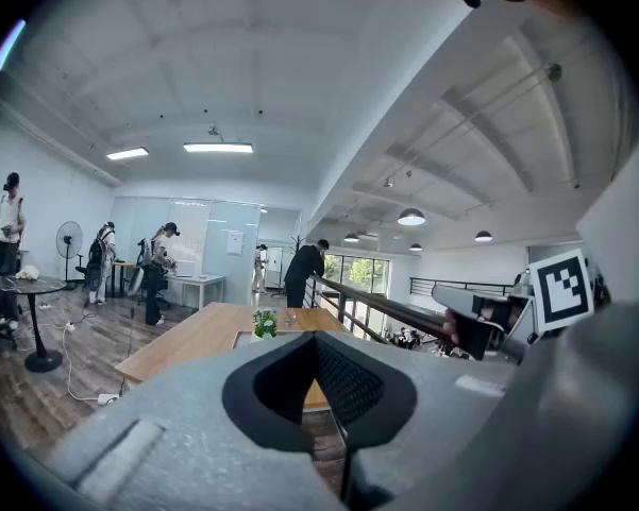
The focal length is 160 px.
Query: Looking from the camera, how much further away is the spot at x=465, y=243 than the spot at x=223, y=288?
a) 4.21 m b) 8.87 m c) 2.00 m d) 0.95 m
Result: c
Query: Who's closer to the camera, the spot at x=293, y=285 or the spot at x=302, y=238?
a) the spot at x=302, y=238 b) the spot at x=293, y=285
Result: b
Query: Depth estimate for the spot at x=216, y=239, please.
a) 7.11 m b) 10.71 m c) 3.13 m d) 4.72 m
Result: c
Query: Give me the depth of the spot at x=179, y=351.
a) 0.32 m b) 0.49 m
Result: b
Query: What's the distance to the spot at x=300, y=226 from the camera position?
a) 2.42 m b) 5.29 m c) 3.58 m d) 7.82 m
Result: c
